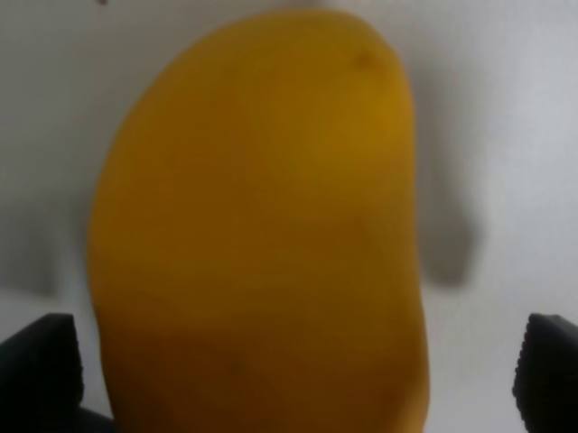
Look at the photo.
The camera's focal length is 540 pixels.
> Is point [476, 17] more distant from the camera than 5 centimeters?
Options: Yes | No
Yes
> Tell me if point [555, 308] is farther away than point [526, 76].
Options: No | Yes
Yes
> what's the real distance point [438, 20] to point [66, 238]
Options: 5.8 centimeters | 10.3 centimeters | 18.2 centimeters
10.3 centimeters
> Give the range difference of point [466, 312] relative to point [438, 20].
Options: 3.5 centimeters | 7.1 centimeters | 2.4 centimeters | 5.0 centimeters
3.5 centimeters
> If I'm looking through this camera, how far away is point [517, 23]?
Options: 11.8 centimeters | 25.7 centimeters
11.8 centimeters
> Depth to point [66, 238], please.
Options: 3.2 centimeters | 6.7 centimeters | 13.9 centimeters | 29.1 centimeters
13.9 centimeters
